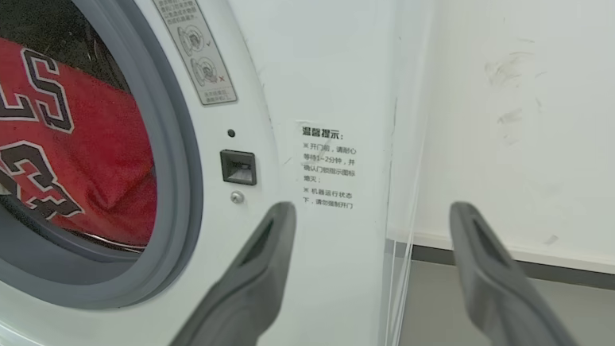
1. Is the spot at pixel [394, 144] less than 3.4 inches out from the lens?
no
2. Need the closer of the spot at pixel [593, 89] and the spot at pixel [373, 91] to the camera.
the spot at pixel [373, 91]
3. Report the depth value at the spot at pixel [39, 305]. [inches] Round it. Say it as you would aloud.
sixteen inches
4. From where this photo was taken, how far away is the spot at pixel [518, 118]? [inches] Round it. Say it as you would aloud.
twenty-nine inches
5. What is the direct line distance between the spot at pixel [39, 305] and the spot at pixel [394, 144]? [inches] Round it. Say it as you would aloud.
sixteen inches
